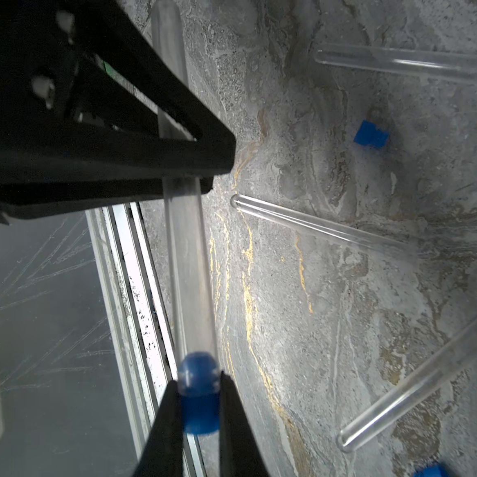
The blue stopper width? (Unit: centimetres)
1.2
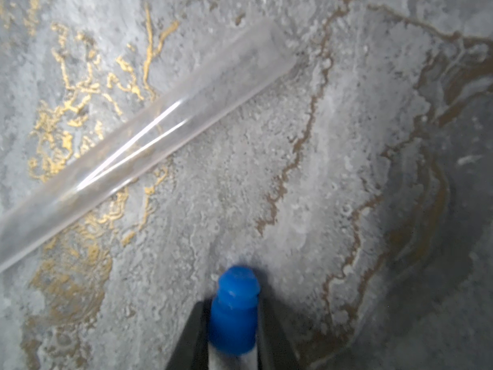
The stopper width? (Unit: centimetres)
1.5
